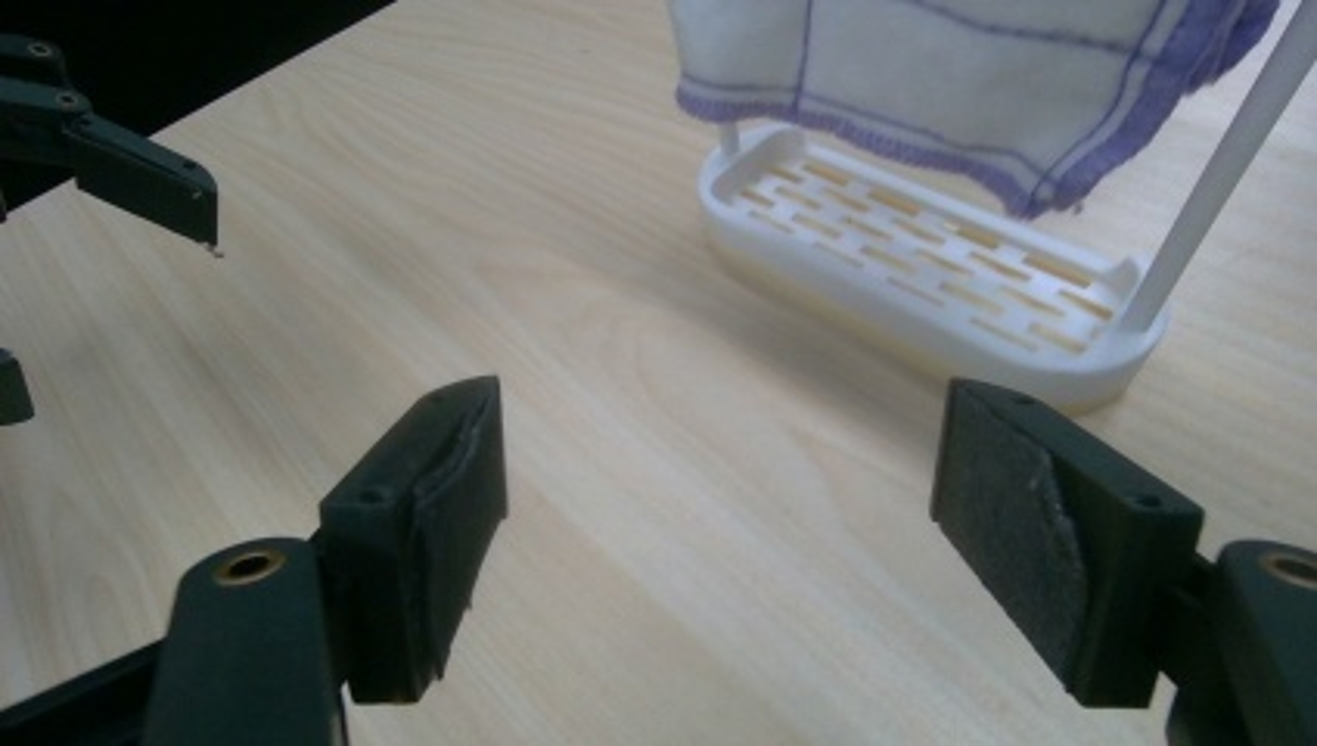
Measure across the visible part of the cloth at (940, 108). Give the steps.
Actual size: about 12.0 cm
Edge pixels: (681, 108), (1172, 108)
Apparent size = 1172 - 681 = 491 px
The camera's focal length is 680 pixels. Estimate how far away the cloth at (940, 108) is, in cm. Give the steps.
Distance = focal length * actual size / apparent size = 680 * 12.0 / 491 = 16.6 cm
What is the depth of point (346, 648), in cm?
6.6
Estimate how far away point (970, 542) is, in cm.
9.4
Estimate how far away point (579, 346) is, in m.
0.26
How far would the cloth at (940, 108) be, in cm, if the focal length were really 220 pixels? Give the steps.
Distance = focal length * actual size / apparent size = 220 * 12.0 / 491 = 5.4 cm
